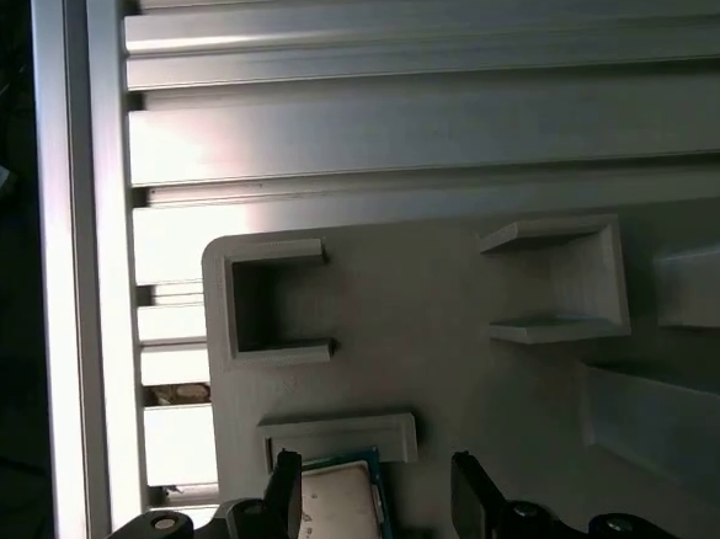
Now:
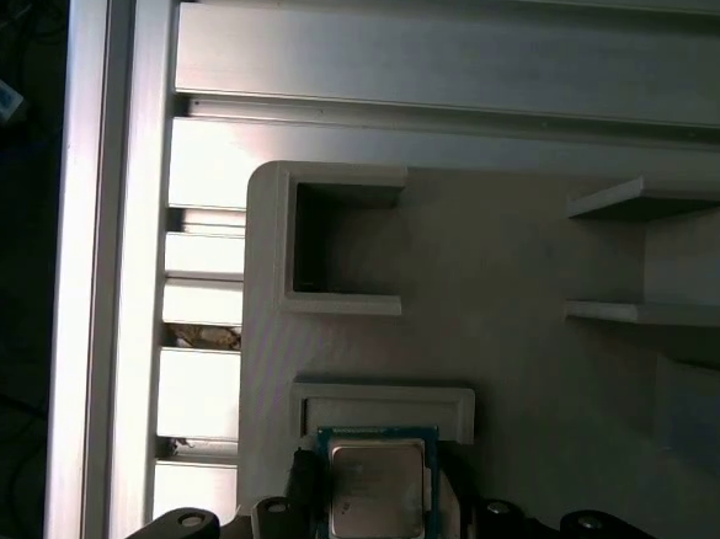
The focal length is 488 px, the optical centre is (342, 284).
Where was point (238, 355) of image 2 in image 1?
[210, 406]
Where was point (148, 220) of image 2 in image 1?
[120, 300]
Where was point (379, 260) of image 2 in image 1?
[321, 310]
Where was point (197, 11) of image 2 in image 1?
[145, 117]
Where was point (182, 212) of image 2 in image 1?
[151, 287]
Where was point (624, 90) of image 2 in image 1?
[516, 137]
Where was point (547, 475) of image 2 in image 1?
[492, 480]
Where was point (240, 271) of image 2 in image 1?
[203, 334]
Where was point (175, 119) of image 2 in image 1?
[135, 211]
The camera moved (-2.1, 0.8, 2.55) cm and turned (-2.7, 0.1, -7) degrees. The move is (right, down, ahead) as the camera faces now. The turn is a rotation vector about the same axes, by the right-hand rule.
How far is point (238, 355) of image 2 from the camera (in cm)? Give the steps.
In image 1: (210, 406)
Lens distortion: small
Corrected for the turn = (210, 406) rotated by (2.7, -0.1, 7) degrees = (198, 365)
Parallax in x = 198 − 238 = -40 px
Pixels from centre = 198 − 342 = -144 px
Depth = (focal length × move right − pixels from centre × move ahead) ÷ parallax = (488 × (-2.1) − (-144) × 2.55) ÷ (-40) = (-1024.8 − (-367.2)) ÷ (-40) = -657.6 ÷ (-40) = 16.4 cm
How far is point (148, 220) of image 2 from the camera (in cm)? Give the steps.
In image 1: (120, 300)
Lens distortion: small
Corrected for the turn = (120, 300) rotated by (2.7, -0.1, 7) degrees = (120, 250)
Parallax in y = 250 − 220 = 30 px
Pixels from centre = 250 − 284 = -34 px
Depth = (focal length × move down − pixels from centre × move ahead) ÷ parallax = (488 × 0.8 − (-34) × 2.55) ÷ 30 = (390.4 − (-86.7)) ÷ 30 = 477.1 ÷ 30 = 15.9 cm
